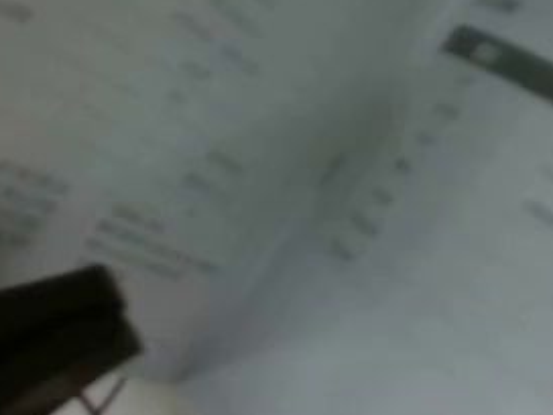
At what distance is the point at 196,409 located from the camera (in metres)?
0.319

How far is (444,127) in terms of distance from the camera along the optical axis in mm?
298

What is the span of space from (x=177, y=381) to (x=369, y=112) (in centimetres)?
8.5

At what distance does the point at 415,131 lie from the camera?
306mm

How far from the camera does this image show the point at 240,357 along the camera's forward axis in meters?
0.315

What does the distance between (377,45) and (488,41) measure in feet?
0.091

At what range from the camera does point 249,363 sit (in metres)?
0.310

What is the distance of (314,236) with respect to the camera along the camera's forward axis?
0.318 metres

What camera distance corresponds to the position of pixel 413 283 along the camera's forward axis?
0.912 feet

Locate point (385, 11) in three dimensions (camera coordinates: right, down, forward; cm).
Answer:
(2.6, -4.8, 29.7)

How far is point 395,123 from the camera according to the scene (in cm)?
31.5

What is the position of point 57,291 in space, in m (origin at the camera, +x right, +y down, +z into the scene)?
(-0.039, 0.015, 0.226)

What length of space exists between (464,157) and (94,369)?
10.3cm

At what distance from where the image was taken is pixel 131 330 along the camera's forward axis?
23.6 cm

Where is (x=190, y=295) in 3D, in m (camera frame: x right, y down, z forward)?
(-0.021, 0.022, 0.306)
